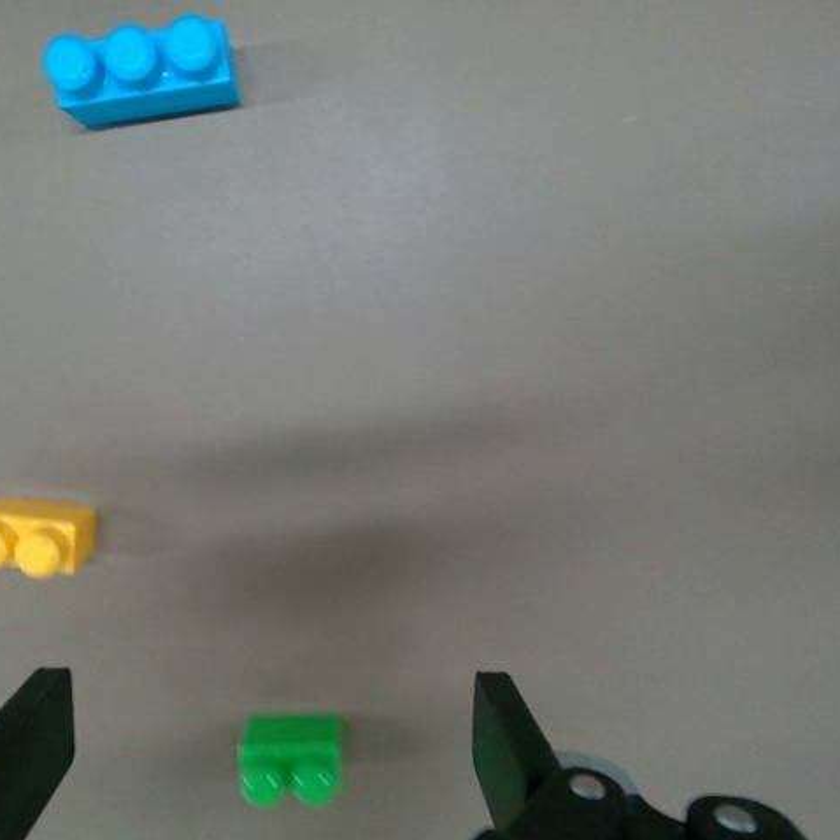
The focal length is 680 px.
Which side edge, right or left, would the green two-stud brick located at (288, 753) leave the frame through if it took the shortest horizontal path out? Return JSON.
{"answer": "left"}
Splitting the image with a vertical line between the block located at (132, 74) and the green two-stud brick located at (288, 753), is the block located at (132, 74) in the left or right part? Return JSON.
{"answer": "left"}
